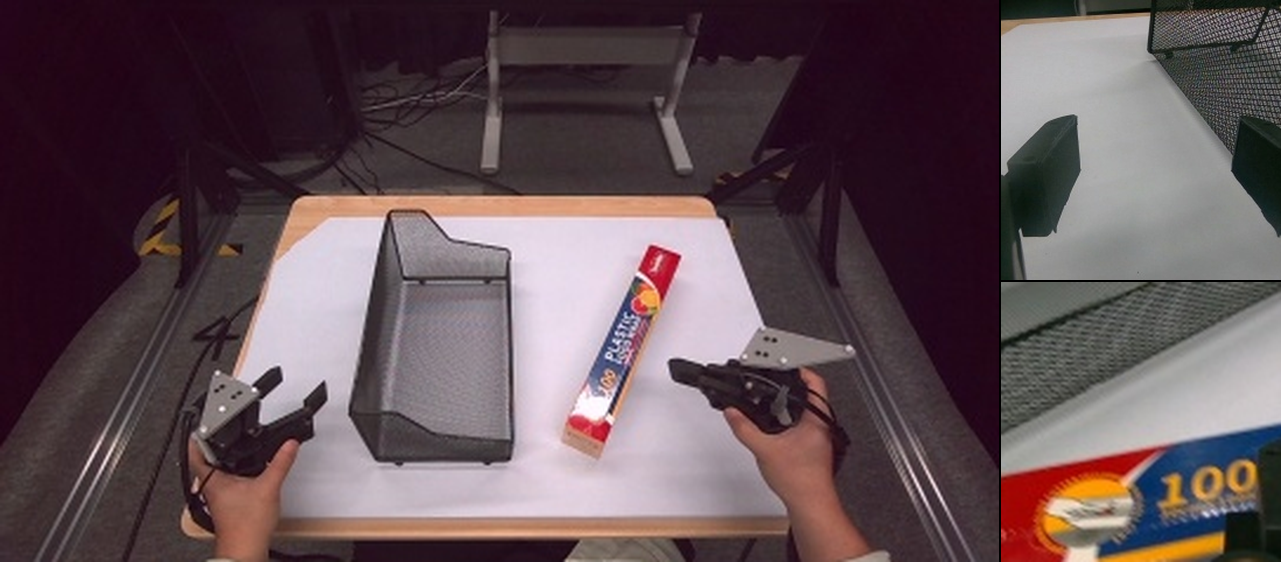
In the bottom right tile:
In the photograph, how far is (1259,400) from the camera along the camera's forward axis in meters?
0.301

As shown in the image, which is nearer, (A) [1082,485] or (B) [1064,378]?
(A) [1082,485]

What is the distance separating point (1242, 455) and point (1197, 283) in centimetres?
14.4

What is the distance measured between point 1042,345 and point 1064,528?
11.5 cm

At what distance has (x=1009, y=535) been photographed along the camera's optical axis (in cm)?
19.8

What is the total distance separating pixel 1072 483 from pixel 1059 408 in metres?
0.120

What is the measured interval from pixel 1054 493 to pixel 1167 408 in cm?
11.7

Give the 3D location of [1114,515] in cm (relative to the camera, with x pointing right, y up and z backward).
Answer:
(-0.8, -3.3, -19.4)

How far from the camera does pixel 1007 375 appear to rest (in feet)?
0.925

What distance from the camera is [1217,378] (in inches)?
12.59

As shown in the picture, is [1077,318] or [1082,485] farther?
[1077,318]

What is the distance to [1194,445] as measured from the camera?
212mm

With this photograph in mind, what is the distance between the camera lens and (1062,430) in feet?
1.018

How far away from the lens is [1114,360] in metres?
0.319

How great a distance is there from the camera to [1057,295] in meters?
0.413

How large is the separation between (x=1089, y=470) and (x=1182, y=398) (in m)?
0.113

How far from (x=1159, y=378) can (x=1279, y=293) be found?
113 mm

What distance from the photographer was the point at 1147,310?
30.6 cm

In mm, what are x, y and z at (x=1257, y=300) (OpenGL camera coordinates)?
(79, 82, -364)

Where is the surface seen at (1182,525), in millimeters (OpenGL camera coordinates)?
(14, -35, -186)
